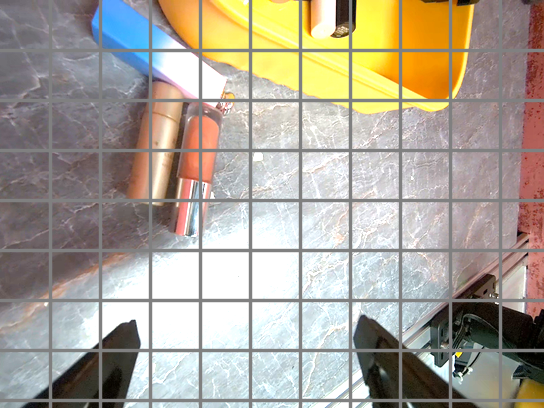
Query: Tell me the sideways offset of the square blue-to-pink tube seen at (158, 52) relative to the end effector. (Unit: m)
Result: 0.048 metres left, approximately.
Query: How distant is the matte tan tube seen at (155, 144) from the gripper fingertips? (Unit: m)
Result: Roughly 0.101 metres.
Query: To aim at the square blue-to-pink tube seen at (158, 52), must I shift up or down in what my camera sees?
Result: Go up.
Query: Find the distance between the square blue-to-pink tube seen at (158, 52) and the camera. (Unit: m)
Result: I'd say 0.125 metres.
